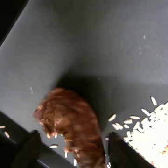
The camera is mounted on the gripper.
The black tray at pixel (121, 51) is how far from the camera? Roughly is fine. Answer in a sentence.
From the viewpoint of this photo, the black tray at pixel (121, 51) is 9 centimetres away.
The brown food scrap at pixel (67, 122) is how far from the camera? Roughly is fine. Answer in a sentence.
From the viewpoint of this photo, the brown food scrap at pixel (67, 122) is 9 centimetres away.
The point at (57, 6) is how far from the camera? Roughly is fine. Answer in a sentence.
From the viewpoint of this photo, the point at (57, 6) is 9 centimetres away.
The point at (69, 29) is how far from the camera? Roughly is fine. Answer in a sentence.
From the viewpoint of this photo, the point at (69, 29) is 9 centimetres away.
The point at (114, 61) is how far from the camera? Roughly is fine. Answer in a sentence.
From the viewpoint of this photo, the point at (114, 61) is 10 centimetres away.
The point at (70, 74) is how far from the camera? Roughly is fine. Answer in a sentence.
From the viewpoint of this photo, the point at (70, 74) is 10 centimetres away.
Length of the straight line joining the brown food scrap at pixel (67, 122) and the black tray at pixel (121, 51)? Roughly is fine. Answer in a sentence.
Measured point to point, the brown food scrap at pixel (67, 122) and the black tray at pixel (121, 51) are 5 centimetres apart.
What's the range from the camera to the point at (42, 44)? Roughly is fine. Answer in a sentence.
The point at (42, 44) is at a depth of 10 centimetres.
